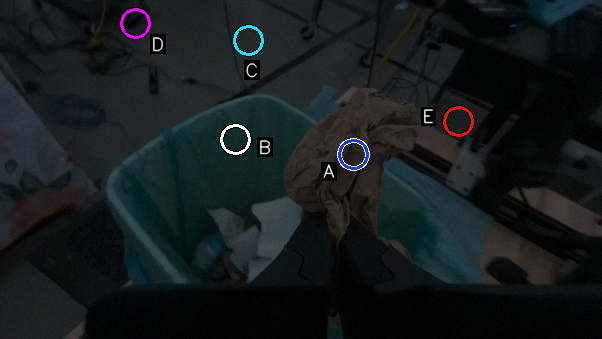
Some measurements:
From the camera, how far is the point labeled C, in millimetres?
2573 mm

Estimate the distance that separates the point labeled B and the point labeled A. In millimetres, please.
241 mm

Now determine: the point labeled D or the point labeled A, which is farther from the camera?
the point labeled D

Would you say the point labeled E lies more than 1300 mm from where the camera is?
yes

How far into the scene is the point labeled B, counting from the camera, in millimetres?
322 mm

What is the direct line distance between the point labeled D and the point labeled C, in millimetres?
938 mm

